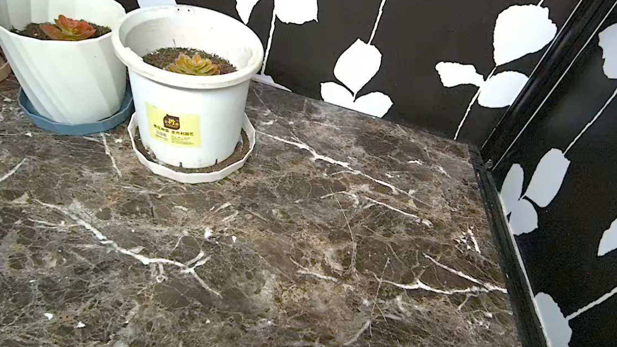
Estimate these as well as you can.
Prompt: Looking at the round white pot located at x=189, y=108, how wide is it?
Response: The estimated width of the round white pot located at x=189, y=108 is 6.0 inches.

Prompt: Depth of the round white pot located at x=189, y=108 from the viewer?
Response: Looking through the camera, the round white pot located at x=189, y=108 is about 16.4 inches away.

